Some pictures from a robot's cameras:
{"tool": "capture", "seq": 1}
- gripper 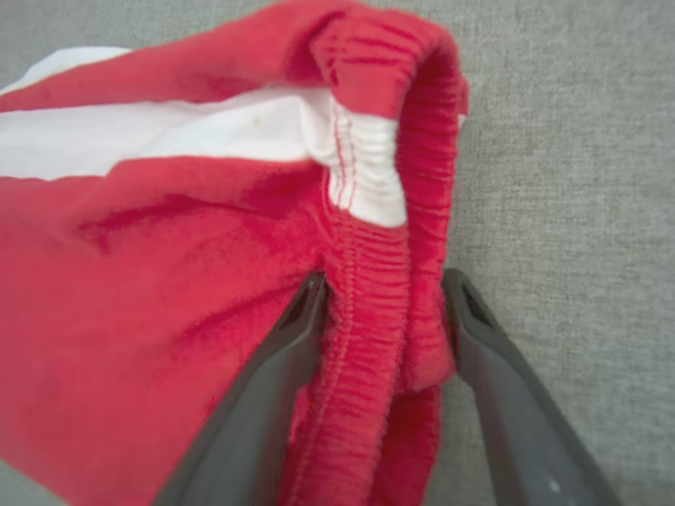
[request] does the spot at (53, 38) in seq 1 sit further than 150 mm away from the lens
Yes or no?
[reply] Yes.
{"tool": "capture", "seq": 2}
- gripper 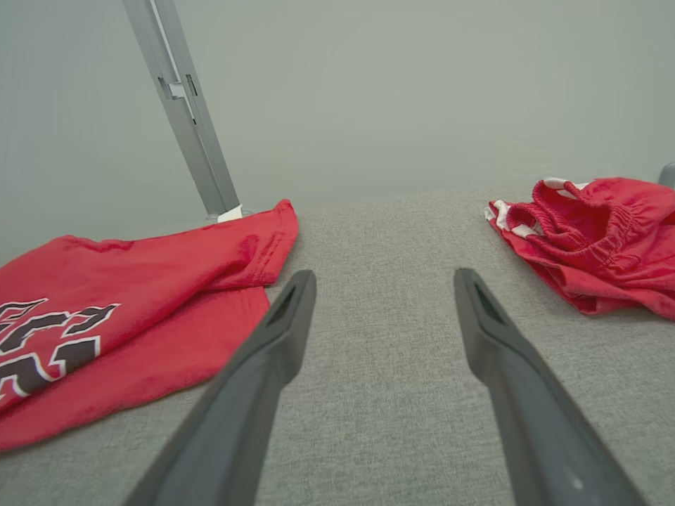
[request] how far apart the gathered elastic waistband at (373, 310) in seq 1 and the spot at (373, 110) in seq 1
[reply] Roughly 45 mm.
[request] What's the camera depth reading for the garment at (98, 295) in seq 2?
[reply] I'd estimate 293 mm.
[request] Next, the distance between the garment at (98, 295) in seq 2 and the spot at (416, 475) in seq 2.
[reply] The distance is about 275 mm.
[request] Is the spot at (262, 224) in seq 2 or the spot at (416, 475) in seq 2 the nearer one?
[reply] Should be the spot at (416, 475) in seq 2.
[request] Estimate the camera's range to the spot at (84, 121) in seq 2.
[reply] The depth is 658 mm.
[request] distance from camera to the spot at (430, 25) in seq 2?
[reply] The depth is 561 mm.
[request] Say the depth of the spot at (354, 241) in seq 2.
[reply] It's about 334 mm away.
